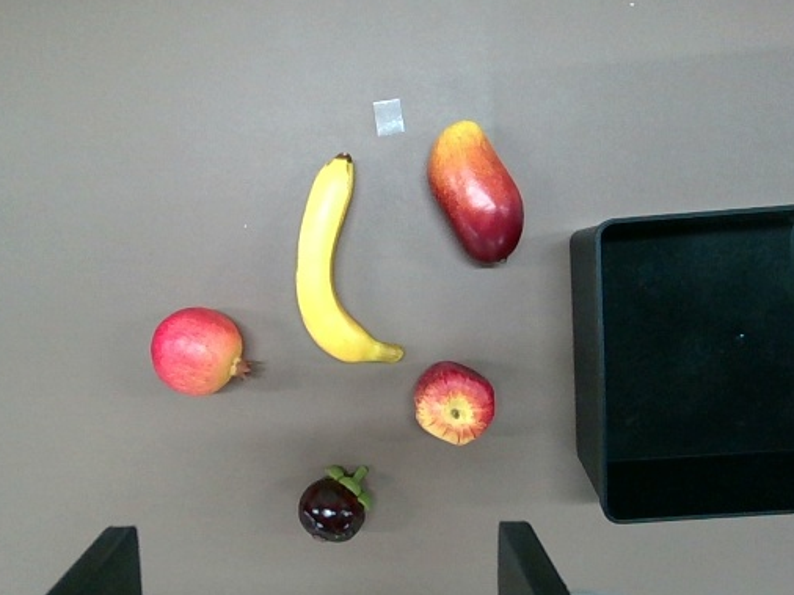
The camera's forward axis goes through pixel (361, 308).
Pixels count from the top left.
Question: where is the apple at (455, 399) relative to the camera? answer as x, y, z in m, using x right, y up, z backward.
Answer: 0.079, -0.076, -0.510

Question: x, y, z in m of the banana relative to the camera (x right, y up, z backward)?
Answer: -0.015, -0.028, -0.536

